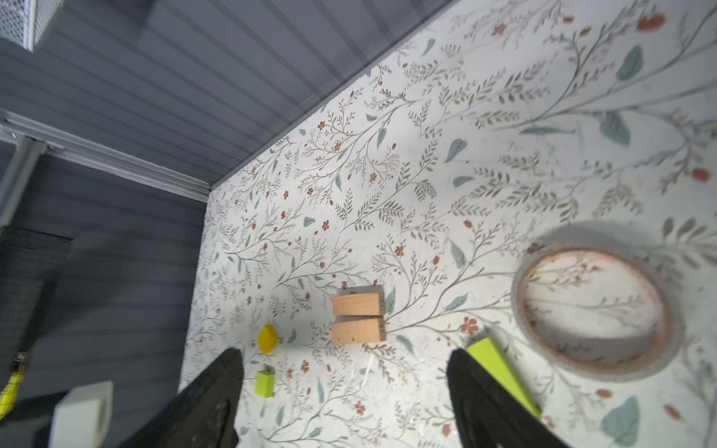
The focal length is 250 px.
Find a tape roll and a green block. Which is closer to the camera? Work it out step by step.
Tape roll: at (598, 314), depth ≈ 19.3 cm
Green block: at (265, 377), depth ≈ 40.2 cm
Depths: 19.3 < 40.2
Answer: tape roll
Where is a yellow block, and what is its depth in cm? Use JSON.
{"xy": [484, 350], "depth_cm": 22.3}
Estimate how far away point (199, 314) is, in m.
0.639
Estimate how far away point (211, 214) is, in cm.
73.7
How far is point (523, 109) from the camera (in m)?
0.261
